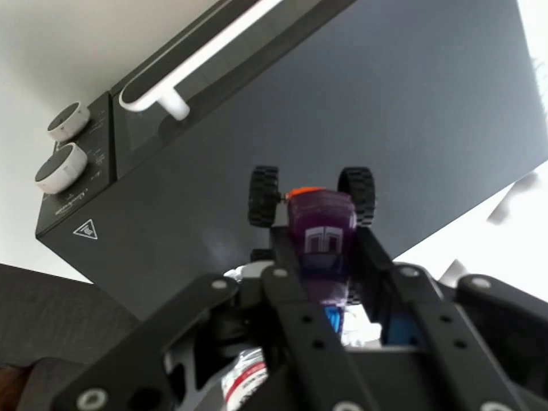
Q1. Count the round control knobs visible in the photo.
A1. Two knobs

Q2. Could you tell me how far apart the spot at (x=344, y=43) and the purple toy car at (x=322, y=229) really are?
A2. approx. 15.5 centimeters

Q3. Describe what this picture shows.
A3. A black gripper holds a purple toy vehicle with chunky black wheels above a dark toaster-oven-like appliance that has a white handle and light-coloured knobs.

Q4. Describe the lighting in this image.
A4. The lighting is uneven, with a washed-out bright white area on the right and darker areas at the lower left.

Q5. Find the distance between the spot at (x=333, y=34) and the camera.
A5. approx. 26.4 centimeters

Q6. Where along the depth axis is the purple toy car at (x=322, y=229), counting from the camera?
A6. approx. 16.3 centimeters

